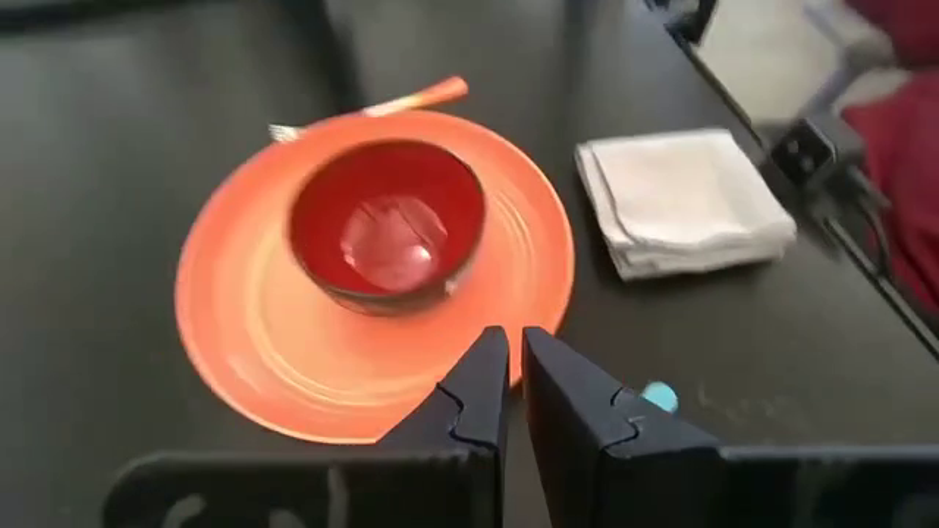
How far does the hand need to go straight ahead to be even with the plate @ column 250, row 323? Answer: about 17.6 cm
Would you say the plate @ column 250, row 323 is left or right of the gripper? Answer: left
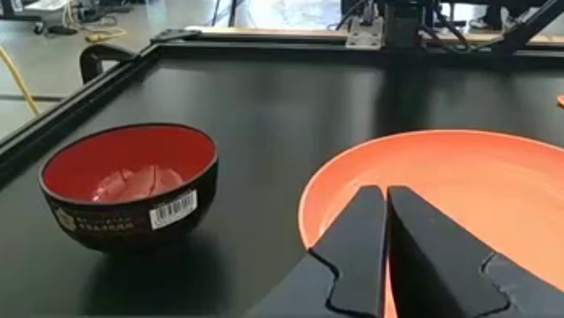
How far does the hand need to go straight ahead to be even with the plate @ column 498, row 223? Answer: about 24.1 cm
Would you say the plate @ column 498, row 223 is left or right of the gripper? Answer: right
